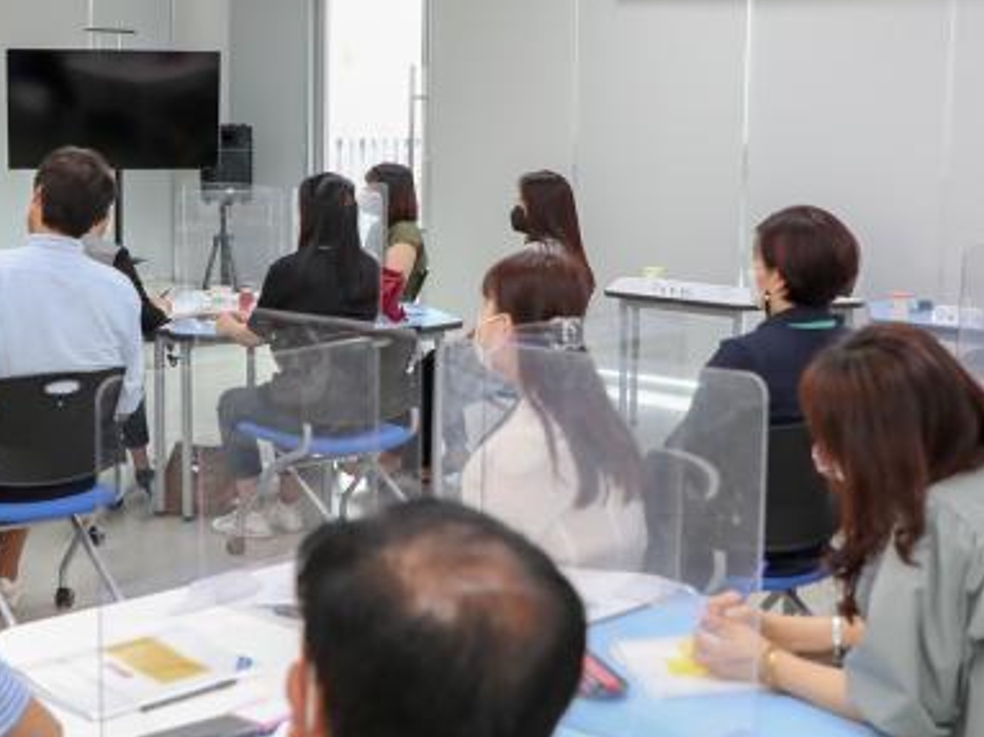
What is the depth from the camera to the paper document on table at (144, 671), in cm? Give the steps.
Edge pixels: (27, 675), (237, 668)
Actual span parallel to the image plane ~ 28.6 cm
Span in pixels = sqrt((237 - 27)**2 + (675 - 668)**2) = 210 px
Focal length ~ 1600 px
Distance from the camera = focal length * actual span / span in pixels = 1600 * 28.6 / 210 = 217.9 cm
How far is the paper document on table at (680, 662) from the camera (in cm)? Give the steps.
Edge pixels: (607, 656), (754, 685)
Actual span parallel to the image plane ~ 20.0 cm
Span in pixels = sqrt((754 - 607)**2 + (685 - 656)**2) = 150 px
Distance from the camera = focal length * actual span / span in pixels = 1600 * 20.0 / 150 = 213.3 cm
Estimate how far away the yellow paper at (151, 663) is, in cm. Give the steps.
Edge pixels: (112, 647), (201, 674)
Actual span parallel to the image plane ~ 12.9 cm
Span in pixels = sqrt((201 - 112)**2 + (674 - 647)**2) = 93 px
Distance from the camera = focal length * actual span / span in pixels = 1600 * 12.9 / 93 = 221.9 cm
